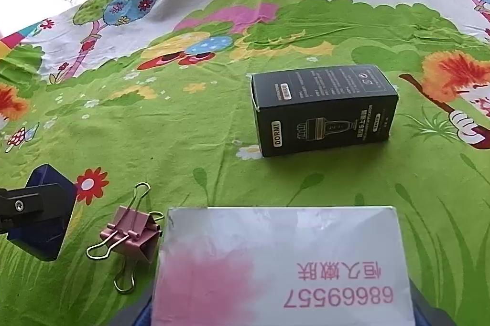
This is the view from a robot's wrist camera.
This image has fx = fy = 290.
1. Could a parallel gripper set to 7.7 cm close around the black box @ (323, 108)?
yes
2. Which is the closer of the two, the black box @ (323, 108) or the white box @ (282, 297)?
the white box
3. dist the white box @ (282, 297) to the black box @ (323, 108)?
4.2 in
